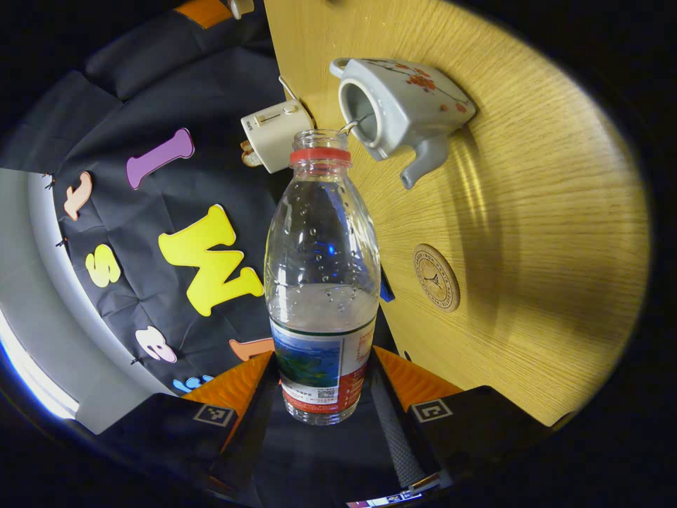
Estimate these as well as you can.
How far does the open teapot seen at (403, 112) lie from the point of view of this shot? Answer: 7.6 centimetres
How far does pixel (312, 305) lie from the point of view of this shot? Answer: 8.9 centimetres
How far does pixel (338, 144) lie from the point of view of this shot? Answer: 9.4 centimetres
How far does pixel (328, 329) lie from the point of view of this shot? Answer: 9.0 centimetres
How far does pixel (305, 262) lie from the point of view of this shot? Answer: 9.0 centimetres
